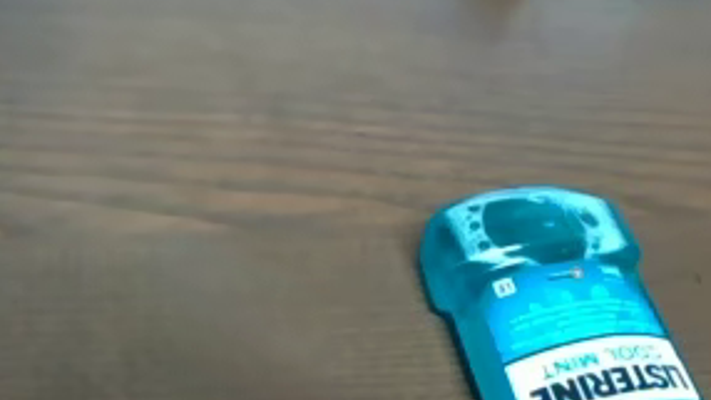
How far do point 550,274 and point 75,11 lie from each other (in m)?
0.265

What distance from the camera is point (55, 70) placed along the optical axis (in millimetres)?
369

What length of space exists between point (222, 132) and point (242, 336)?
106mm

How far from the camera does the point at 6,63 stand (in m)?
0.369

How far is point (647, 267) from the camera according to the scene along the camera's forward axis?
1.028 feet

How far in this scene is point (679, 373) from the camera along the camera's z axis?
0.231 meters

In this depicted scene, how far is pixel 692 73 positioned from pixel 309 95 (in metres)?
0.215

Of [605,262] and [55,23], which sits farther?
[55,23]

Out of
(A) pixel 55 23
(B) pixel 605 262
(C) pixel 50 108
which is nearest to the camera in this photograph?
(B) pixel 605 262

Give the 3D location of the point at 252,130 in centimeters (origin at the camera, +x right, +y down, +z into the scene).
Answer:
(-4.1, -2.9, 35.3)

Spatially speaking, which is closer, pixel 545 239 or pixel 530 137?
pixel 545 239

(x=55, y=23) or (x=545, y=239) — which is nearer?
(x=545, y=239)

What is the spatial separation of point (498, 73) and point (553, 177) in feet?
0.262

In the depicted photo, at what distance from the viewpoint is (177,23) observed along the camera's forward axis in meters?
0.405

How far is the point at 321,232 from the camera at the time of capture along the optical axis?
31.2cm

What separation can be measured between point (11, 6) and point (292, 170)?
164 millimetres

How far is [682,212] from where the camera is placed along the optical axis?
13.39 inches

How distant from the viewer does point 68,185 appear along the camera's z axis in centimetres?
31.9

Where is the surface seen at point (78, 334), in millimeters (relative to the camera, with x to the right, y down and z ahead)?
(-85, 42, 270)

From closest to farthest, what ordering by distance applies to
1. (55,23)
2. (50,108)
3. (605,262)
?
1. (605,262)
2. (50,108)
3. (55,23)

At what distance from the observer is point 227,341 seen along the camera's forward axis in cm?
27.2

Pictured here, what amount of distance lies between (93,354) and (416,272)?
0.111 meters

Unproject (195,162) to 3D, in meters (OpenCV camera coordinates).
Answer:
(-0.061, -0.014, 0.335)
